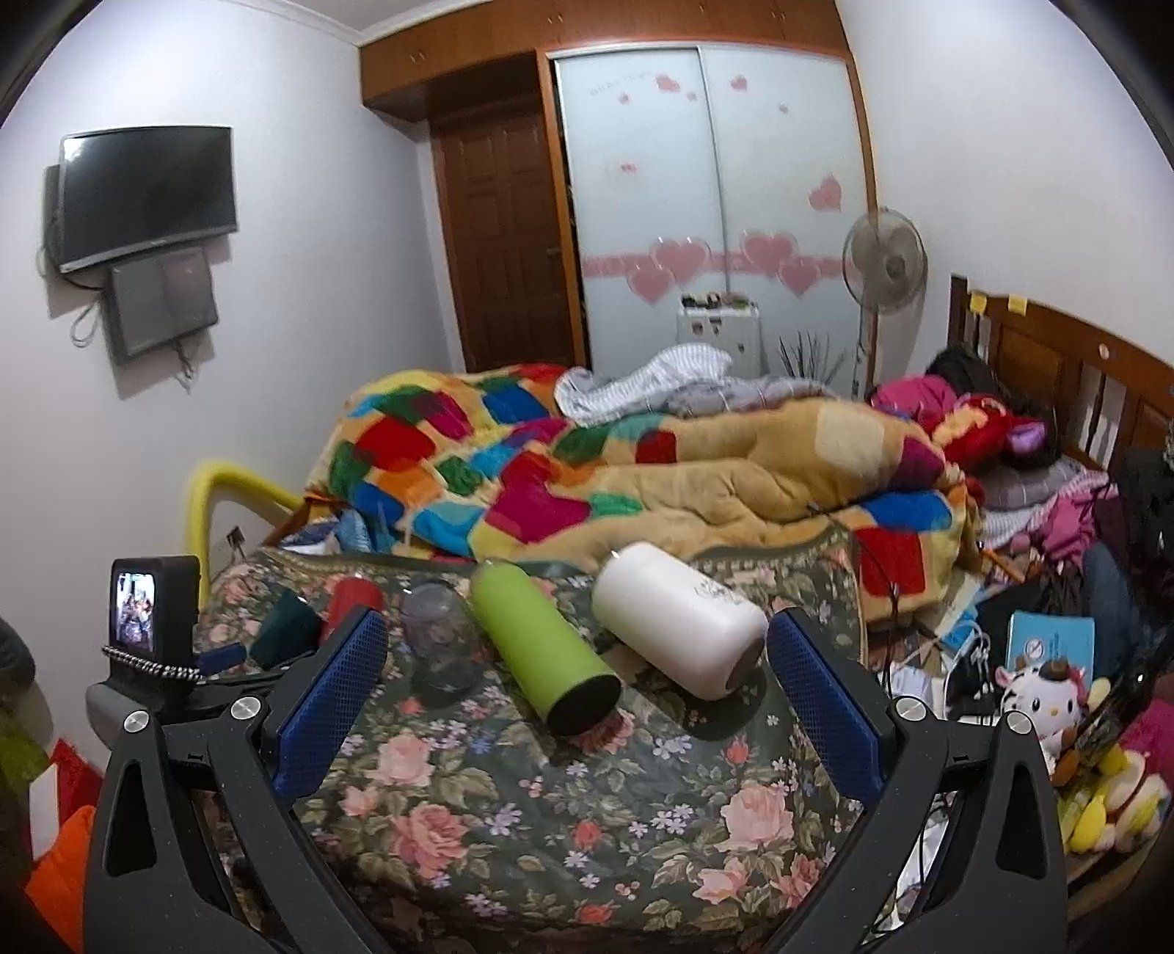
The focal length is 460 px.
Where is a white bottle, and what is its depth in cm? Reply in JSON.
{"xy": [703, 634], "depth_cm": 30.3}
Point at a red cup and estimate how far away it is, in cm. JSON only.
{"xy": [352, 591], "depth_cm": 43.1}
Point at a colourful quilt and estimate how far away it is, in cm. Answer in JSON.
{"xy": [467, 465], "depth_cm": 96.2}
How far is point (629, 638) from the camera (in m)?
0.354
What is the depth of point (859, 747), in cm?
6.4
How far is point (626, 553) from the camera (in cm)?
37.9
